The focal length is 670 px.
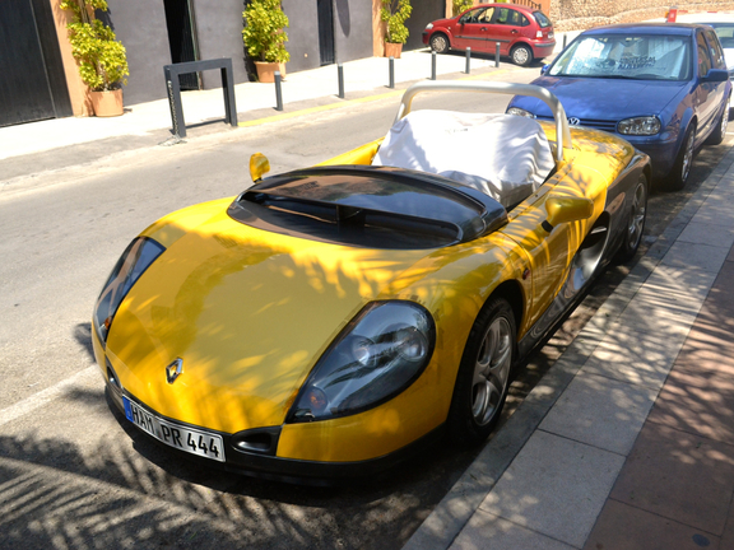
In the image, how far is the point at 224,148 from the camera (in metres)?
10.9

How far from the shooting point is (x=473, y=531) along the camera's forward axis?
2.77 meters

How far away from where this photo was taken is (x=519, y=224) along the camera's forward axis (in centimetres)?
366

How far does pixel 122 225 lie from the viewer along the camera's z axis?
706 cm

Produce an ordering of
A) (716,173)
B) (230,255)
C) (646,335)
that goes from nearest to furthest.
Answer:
(230,255), (646,335), (716,173)

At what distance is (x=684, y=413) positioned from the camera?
3.57 metres

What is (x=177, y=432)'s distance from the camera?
9.01 feet

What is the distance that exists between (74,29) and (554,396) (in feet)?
41.1

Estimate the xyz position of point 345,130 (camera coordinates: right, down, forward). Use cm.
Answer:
(-38, -260, 1211)

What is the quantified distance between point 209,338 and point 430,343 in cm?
95

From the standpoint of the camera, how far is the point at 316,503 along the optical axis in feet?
9.81

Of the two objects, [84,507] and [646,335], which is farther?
[646,335]

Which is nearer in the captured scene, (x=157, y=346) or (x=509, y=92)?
(x=157, y=346)

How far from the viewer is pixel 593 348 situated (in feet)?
14.0

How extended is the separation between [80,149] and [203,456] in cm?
940

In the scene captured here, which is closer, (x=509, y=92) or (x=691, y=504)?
(x=691, y=504)

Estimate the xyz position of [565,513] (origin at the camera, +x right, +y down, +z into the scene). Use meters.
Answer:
(0.85, 1.02, 2.86)

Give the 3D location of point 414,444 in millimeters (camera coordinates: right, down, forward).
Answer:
(203, 721, 2847)

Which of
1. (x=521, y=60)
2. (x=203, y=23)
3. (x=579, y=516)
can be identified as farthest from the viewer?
(x=521, y=60)

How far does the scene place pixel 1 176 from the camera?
30.8ft

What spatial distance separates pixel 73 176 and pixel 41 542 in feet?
25.4

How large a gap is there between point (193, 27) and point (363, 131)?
7.22 m

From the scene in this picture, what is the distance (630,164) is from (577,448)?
266 centimetres
